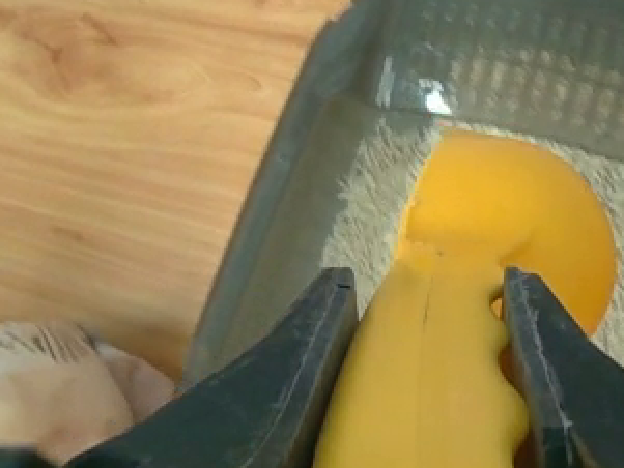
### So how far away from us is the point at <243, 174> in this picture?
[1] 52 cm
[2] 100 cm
1

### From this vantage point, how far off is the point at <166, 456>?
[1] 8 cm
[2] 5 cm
1

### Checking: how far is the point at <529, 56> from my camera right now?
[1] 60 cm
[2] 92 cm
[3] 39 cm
3

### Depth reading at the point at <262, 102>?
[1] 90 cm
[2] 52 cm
2

